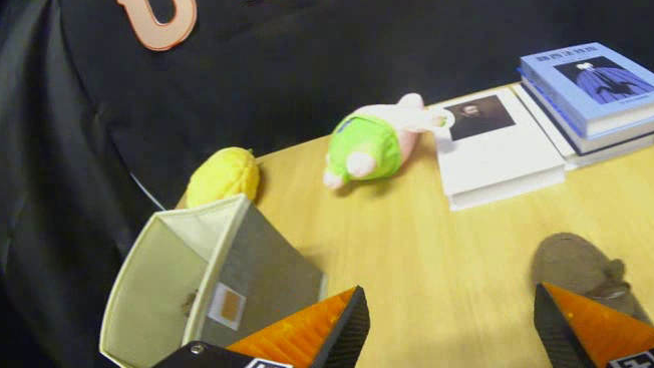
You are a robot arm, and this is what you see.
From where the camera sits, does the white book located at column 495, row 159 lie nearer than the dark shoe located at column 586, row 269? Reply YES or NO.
NO
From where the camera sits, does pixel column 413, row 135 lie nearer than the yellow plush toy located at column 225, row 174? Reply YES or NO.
YES
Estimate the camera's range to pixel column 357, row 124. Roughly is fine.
45 cm
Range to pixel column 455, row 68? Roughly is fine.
66 cm
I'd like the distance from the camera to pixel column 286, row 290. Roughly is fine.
35 cm
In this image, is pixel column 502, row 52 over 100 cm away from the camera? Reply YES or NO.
NO
